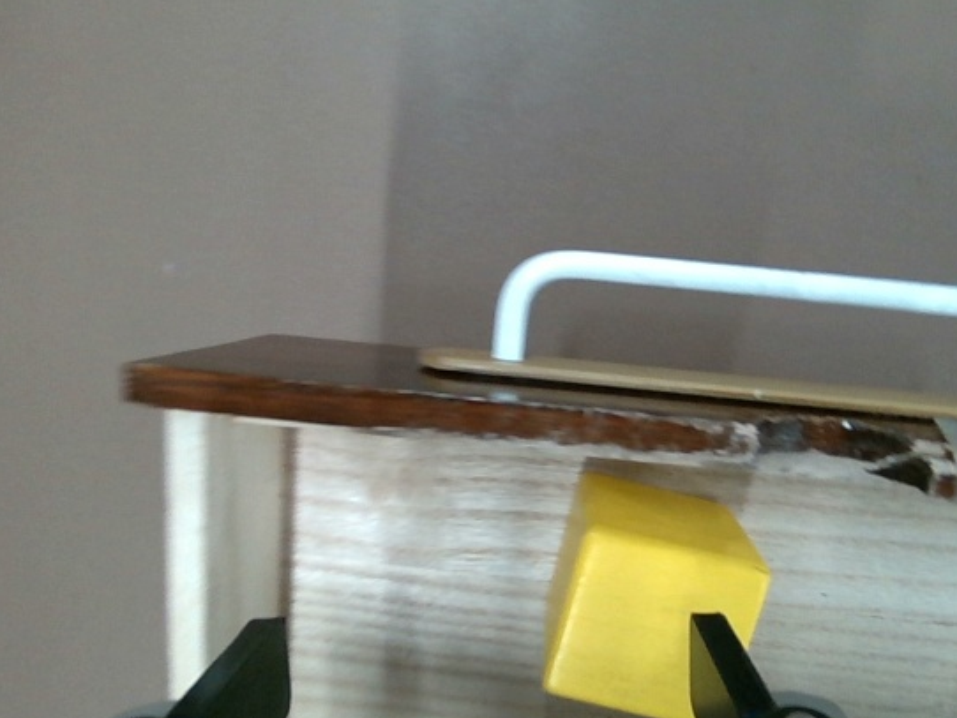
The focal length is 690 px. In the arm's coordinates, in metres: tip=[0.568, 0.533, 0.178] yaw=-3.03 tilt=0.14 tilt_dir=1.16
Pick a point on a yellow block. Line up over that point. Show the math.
Yellow block: pixel (654, 554)
Where the gripper would land: (512, 517)
Offset right in the image ≈ 0.041 m
Offset up in the image ≈ 0.013 m (as if seen from straight overhead; perspective puts the point's pixel below the landing spot)
Image right, in the arm's axes = (cos(yaw), sin(yaw)) = (cos(-3.03), sin(-3.03)) = (-0.994, -0.111)
Image up, in the arm's axes = (-sin(yaw), cos(yaw)) = (0.111, -0.994)
Move = offset right × image right + offset up × image up = 0.041 × (-0.994, -0.111) + 0.013 × (0.111, -0.994) = (-0.039, -0.017) m
New position = tip + move = (0.568, 0.533) + (-0.039, -0.017) = (0.529, 0.516) m
Distance to move = √((-0.039)² + (-0.017)²) = 0.043 m
Lined up already (within 0.02 m)? 0.043 ≥ 0.02, so no
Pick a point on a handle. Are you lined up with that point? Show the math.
Handle: pixel (936, 299)
Where the gripper would land: (512, 517)
Offset right in the image ≈ 0.113 m
Offset up in the image ≈ 0.075 m
Image right, in the arm's axes = (cos(yaw), sin(yaw)) = (cos(-3.03), sin(-3.03)) = (-0.994, -0.111)
Image up, in the arm's axes = (-sin(yaw), cos(yaw)) = (0.111, -0.994)
Move = offset right × image right + offset up × image up = 0.113 × (-0.994, -0.111) + 0.075 × (0.111, -0.994) = (-0.104, -0.087) m
New position = tip + move = (0.568, 0.533) + (-0.104, -0.087) = (0.464, 0.446) m
Distance to move = √((-0.104)² + (-0.087)²) = 0.136 m
Lined up (within 0.02 m)? 0.136 ≥ 0.02, so no
